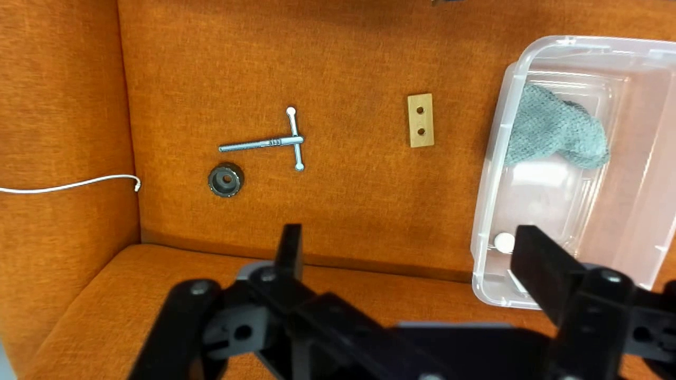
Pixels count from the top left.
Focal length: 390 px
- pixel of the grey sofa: Not visible.
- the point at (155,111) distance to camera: 69.0 cm.
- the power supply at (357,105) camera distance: No power supply in view.
